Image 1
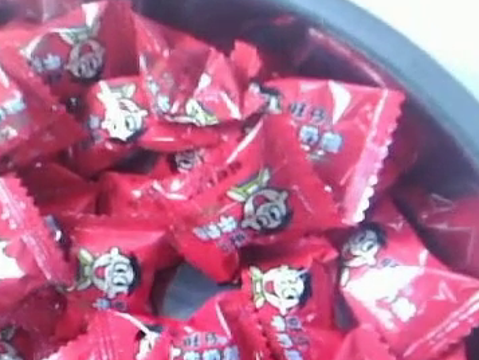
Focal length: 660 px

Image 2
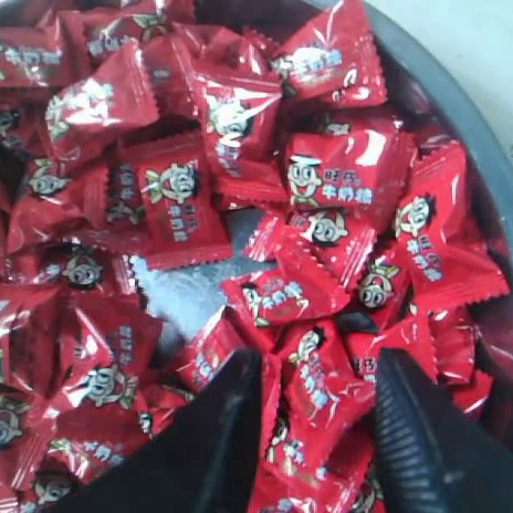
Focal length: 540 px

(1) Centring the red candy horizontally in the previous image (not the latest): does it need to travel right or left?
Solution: left
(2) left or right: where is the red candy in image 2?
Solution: left
